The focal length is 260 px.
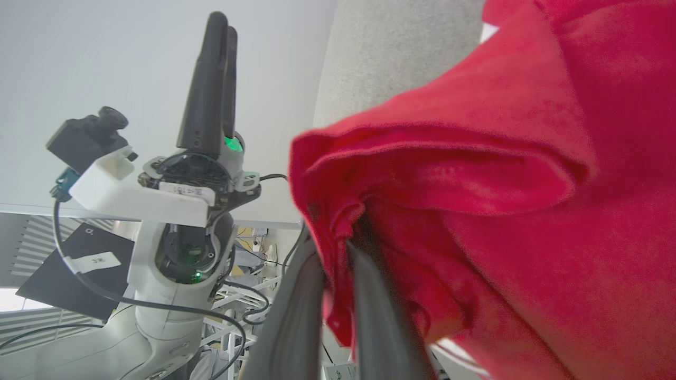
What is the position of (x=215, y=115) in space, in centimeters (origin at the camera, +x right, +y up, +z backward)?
(-7.4, 4.3, -15.6)

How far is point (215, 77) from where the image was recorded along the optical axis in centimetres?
15.1

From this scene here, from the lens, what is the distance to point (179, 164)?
0.160 metres

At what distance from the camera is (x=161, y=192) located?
0.150 meters

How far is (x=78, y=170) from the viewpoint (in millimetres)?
167

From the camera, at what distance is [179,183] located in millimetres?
159

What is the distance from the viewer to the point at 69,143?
0.162 metres

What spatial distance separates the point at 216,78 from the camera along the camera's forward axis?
0.151 metres

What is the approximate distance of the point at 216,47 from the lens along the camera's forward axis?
149 mm

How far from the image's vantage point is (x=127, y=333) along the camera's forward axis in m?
0.262

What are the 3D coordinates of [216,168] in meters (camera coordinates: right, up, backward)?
(-0.078, 0.011, -0.166)
